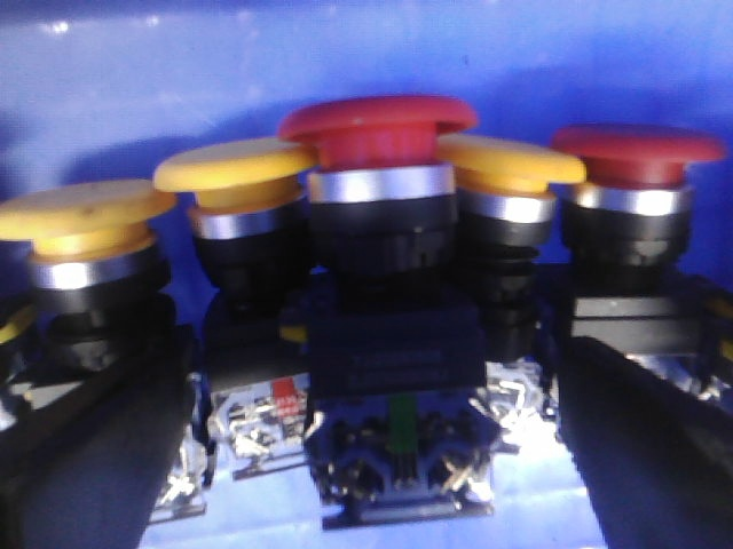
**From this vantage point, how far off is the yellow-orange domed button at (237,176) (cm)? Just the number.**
10.8

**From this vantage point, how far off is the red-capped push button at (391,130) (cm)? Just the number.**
9.4

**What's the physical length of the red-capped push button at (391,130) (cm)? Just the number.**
3.4

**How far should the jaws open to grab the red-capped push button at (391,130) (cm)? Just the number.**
1.1

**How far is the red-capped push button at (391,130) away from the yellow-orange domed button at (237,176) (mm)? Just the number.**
33

